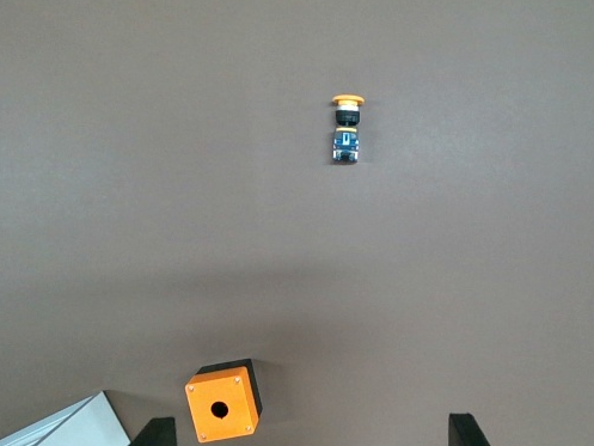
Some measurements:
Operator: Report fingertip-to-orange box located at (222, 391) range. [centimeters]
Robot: 43.4 centimeters.
